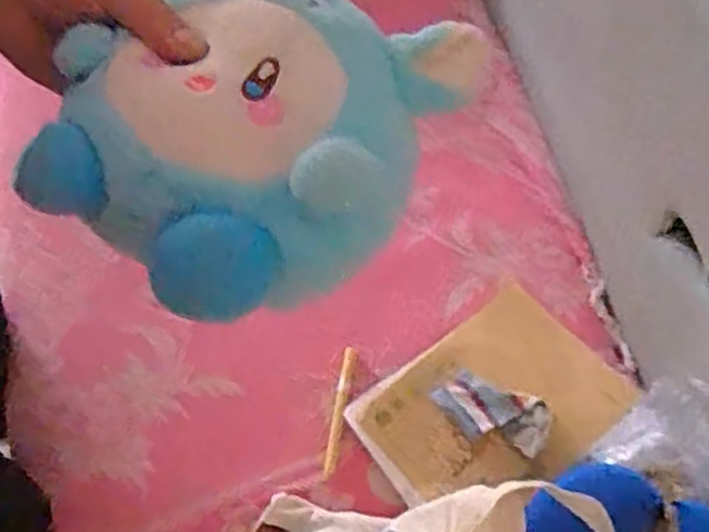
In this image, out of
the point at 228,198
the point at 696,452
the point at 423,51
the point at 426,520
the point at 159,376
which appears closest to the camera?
the point at 228,198

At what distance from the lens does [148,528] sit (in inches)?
31.59

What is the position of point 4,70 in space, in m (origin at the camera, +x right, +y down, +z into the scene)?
(-0.422, -0.237, 0.936)

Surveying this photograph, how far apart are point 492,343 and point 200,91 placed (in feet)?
1.924

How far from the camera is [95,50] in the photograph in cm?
37.5

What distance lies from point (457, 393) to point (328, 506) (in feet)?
0.579

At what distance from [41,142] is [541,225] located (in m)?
0.698

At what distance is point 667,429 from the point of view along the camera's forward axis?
79.2 centimetres

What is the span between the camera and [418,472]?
2.667ft

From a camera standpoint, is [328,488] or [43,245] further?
[43,245]

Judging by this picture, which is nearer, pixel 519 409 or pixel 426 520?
pixel 426 520

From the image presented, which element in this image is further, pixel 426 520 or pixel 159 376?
pixel 159 376

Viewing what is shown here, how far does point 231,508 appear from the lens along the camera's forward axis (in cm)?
80.7

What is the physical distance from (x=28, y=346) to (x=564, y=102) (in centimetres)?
90.2

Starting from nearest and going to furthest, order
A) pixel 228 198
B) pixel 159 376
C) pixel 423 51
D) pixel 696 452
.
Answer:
1. pixel 228 198
2. pixel 423 51
3. pixel 696 452
4. pixel 159 376

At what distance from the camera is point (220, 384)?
865 mm

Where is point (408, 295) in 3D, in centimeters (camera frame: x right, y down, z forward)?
(6.1, 3.4, 90.9)

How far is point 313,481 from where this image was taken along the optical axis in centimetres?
81.9

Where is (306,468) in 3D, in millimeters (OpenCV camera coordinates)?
(-50, 211, 825)

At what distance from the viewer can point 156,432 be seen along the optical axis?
2.752 ft

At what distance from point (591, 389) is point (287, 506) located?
337 mm

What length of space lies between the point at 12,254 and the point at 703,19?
917 millimetres

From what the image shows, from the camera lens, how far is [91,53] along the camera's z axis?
37.6 cm
